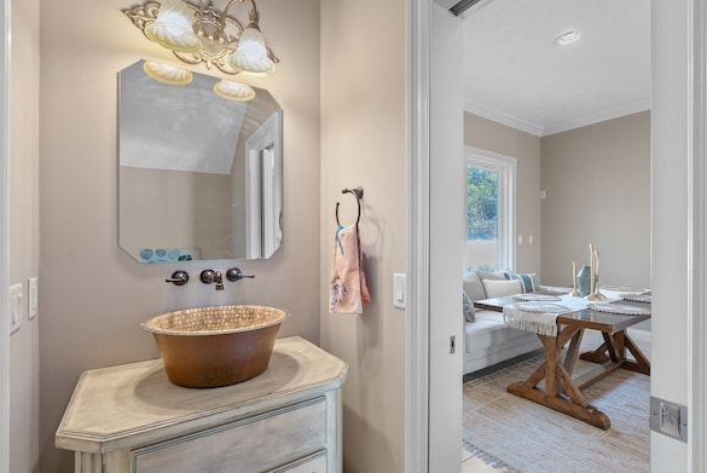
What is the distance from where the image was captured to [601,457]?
195 centimetres

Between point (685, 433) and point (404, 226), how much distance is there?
2.84 feet

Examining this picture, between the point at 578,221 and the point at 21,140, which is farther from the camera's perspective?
the point at 578,221

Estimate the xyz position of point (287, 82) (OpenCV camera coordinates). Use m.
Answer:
(-0.32, -0.73, 1.71)

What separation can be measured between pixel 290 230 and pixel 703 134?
1450mm

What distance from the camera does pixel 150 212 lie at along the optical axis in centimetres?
141

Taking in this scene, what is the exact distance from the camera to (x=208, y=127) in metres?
1.54

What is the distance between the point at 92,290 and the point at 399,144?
4.07ft

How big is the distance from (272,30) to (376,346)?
59.2 inches

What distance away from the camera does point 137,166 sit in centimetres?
139

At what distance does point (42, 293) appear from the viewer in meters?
1.22

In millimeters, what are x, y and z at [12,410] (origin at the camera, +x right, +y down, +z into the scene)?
(-921, 471, 968)

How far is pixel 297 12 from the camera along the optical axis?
1752 millimetres

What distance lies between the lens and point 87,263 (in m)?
1.30

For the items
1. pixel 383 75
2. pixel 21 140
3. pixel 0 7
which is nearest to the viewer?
pixel 0 7

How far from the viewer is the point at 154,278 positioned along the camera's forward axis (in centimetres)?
141

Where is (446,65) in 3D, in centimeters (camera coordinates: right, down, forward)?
(33, -61, 127)

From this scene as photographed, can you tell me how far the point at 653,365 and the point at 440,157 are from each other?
2.72ft

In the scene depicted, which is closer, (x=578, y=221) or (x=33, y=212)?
(x=33, y=212)

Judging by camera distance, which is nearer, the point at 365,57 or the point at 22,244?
the point at 22,244

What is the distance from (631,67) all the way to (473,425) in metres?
3.49

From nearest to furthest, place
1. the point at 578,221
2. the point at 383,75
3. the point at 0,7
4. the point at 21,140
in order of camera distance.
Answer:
the point at 0,7
the point at 21,140
the point at 383,75
the point at 578,221

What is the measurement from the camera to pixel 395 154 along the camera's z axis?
131cm
